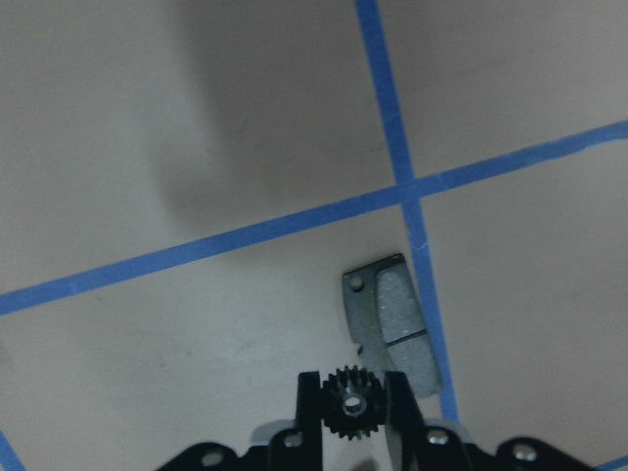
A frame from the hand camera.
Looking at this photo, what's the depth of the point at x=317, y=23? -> Measured from the camera, the point at x=317, y=23 is 20 cm away.
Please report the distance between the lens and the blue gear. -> I don't see any blue gear in this image.
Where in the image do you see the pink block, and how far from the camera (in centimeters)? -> I can't see the pink block here.
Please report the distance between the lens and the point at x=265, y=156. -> From the viewpoint of this photo, the point at x=265, y=156 is 21 cm away.
